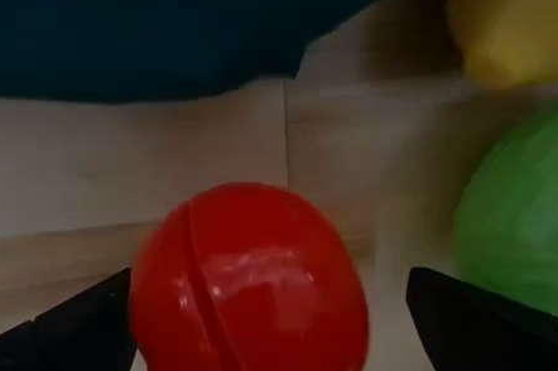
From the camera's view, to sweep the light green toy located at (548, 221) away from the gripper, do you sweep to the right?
yes

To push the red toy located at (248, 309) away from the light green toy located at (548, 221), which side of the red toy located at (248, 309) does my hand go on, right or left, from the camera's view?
right

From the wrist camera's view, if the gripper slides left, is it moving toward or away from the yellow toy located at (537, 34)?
away from

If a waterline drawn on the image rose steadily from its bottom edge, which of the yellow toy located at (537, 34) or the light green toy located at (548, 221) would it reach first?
the light green toy

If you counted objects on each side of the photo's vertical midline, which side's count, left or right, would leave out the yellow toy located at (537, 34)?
left

